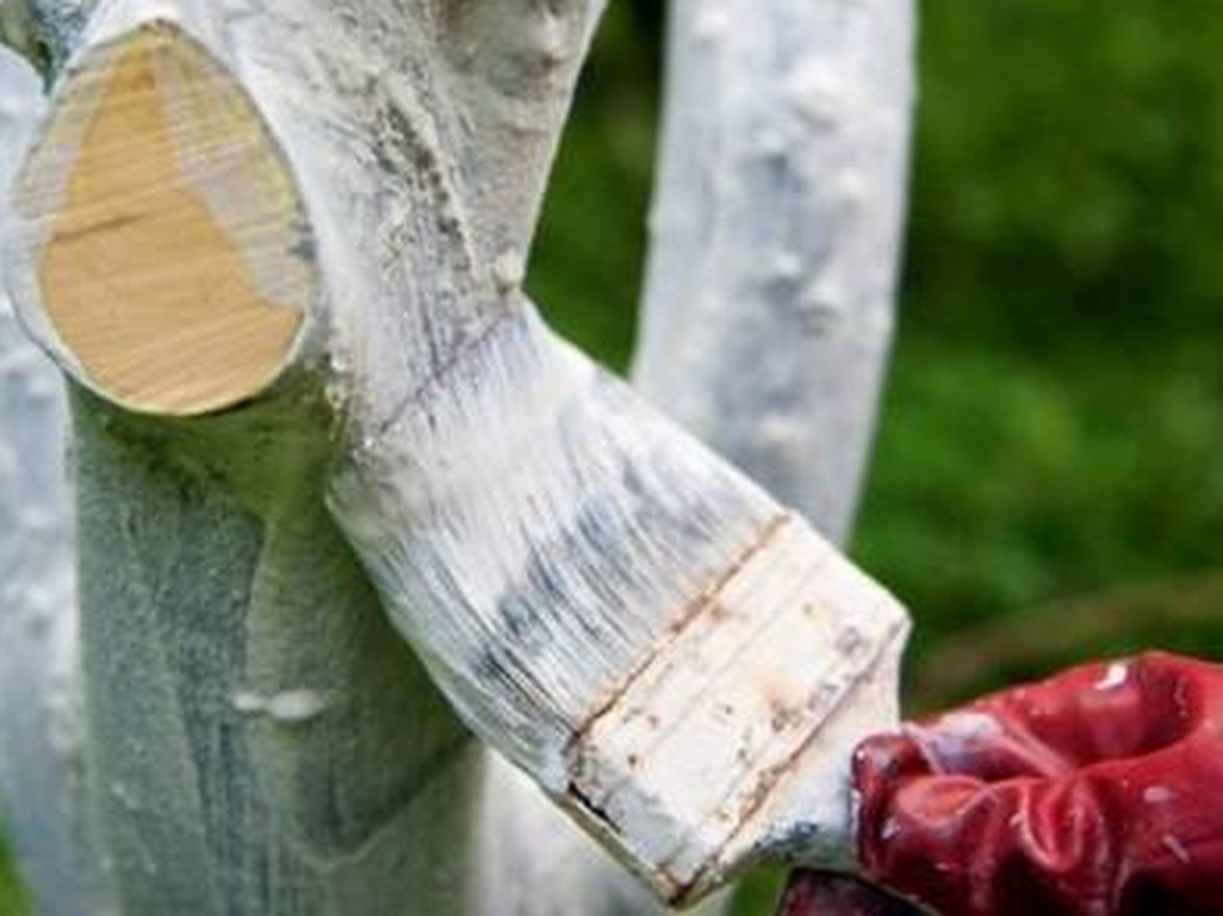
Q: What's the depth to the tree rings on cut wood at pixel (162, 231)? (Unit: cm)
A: 104.6 cm
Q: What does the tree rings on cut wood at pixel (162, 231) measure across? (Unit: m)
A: 0.068 m
